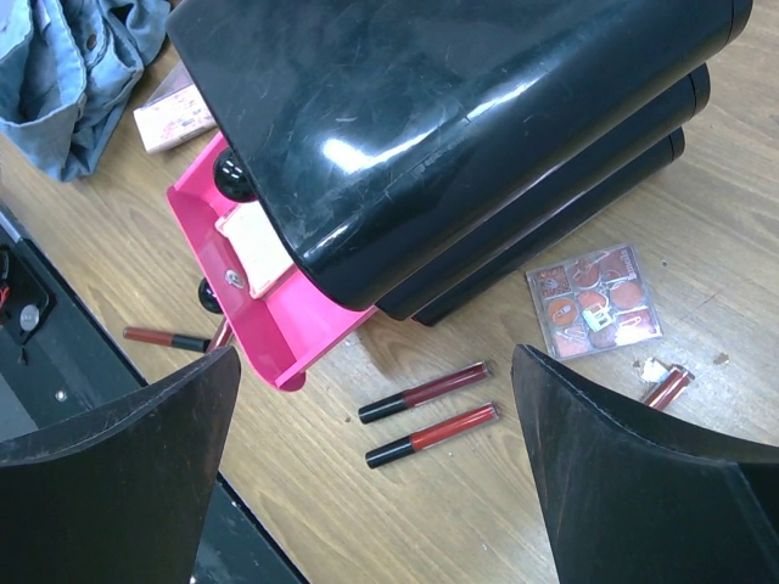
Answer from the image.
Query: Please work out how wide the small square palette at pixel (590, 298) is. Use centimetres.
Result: 7.1 cm
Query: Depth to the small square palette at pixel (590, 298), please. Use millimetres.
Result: 320 mm
